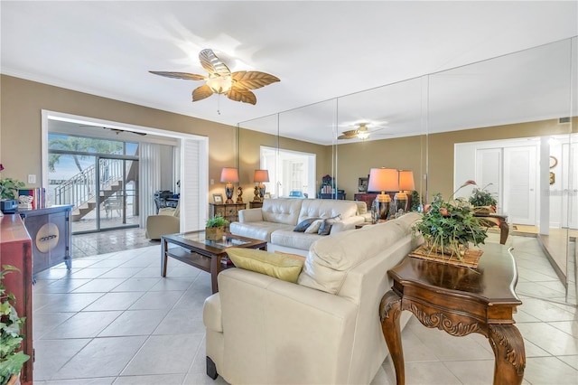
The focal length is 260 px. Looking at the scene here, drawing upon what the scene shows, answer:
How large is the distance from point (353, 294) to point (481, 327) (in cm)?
55

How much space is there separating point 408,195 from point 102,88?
4.83m

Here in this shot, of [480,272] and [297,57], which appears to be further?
[297,57]

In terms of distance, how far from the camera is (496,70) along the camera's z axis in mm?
3078

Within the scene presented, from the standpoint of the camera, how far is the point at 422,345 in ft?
6.20

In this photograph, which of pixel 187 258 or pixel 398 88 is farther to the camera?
pixel 398 88

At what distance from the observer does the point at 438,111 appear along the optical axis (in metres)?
3.98

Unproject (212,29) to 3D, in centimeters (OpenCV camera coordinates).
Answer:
(-70, -149, 233)

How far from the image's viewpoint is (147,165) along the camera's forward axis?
7.11 metres

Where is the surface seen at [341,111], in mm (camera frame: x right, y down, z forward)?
(920, -1408, 4449)

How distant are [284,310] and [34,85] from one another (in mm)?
4445

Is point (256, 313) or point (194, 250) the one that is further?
point (194, 250)

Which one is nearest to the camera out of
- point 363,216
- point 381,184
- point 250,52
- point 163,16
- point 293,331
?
point 293,331

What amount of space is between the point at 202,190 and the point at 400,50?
4406 millimetres

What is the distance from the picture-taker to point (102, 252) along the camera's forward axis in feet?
14.3

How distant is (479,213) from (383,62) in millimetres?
2287

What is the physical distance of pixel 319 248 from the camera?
125 cm

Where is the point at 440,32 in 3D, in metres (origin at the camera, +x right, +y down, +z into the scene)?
(1.41, -1.48, 2.38)

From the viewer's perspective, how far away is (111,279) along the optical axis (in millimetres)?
3131

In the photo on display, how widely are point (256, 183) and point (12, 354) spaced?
517 cm

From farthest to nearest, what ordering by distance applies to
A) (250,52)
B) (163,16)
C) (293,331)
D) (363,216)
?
(363,216) → (250,52) → (163,16) → (293,331)

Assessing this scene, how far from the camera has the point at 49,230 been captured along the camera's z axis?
10.5ft

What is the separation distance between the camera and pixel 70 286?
291cm
